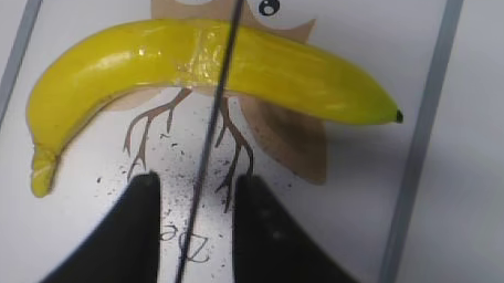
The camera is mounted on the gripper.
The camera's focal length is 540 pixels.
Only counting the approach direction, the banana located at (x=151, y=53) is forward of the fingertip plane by 14.6 cm.
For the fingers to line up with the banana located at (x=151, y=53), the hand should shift 2.0 cm left.
